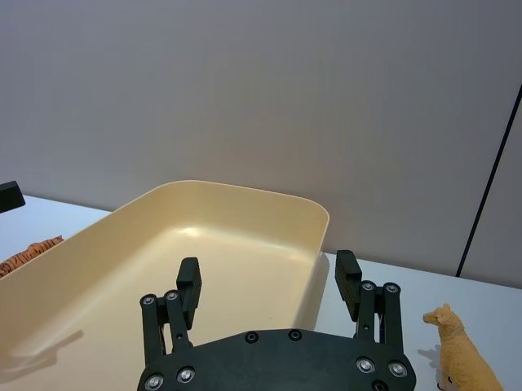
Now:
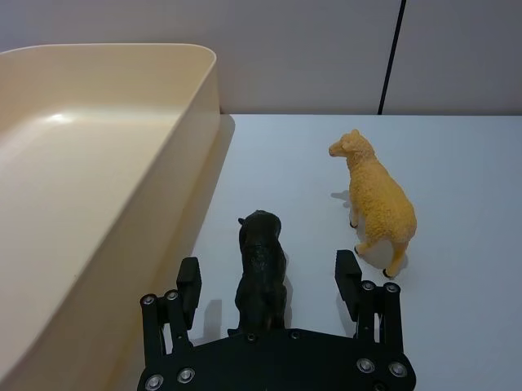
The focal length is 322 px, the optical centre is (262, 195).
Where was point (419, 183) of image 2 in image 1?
[503, 357]
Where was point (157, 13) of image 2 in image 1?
[287, 173]
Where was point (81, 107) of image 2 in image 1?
[207, 225]
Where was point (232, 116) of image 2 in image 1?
[326, 255]
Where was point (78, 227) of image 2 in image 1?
[204, 334]
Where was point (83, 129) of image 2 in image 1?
[206, 244]
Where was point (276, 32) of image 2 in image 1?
[376, 199]
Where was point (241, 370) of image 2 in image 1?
on the gripper
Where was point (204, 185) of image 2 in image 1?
[307, 318]
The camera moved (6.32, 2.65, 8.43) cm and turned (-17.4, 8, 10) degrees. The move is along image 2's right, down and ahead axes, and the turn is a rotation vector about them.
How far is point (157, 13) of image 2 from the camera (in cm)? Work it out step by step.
In image 1: (287, 173)
Lens distortion: small
Corrected for the turn = (287, 173) rotated by (17.4, -8, -10) degrees = (228, 69)
Disparity in x = 228 - 157 = 71 px
Pixels from centre = 228 - 262 = -34 px
Depth = (focal length × move right - pixels from centre × move ahead) / disparity = (322 × 6.32 - (-34) × 8.43) / 71 = (2035.04 - (-286.62)) / 71 = 2321.66 / 71 = 32.7 cm
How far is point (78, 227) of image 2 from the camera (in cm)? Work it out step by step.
In image 1: (204, 334)
Lens distortion: small
Corrected for the turn = (204, 334) rotated by (17.4, -8, -10) degrees = (179, 242)
Disparity in x = 179 - 78 = 101 px
Pixels from centre = 179 - 262 = -83 px
Depth = (focal length × move right - pixels from centre × move ahead) / disparity = (322 × 6.32 - (-83) × 8.43) / 101 = (2035.04 - (-699.69)) / 101 = 2734.73 / 101 = 27.1 cm
